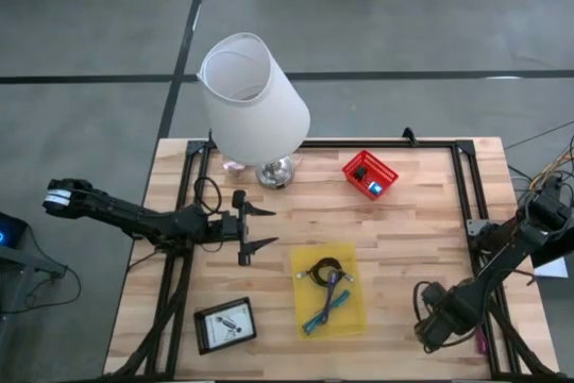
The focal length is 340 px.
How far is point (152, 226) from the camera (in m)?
0.796
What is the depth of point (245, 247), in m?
0.813
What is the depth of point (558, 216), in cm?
65.0
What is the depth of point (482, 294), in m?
0.660
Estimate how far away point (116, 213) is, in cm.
75.7
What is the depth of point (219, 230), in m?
0.815
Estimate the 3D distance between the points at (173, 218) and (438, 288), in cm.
65.5
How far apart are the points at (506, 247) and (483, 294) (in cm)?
10.2
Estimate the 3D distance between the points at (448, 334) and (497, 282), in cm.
16.2
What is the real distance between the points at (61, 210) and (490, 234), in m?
1.023
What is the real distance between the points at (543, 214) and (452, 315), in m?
0.273
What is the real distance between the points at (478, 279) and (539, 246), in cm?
12.4
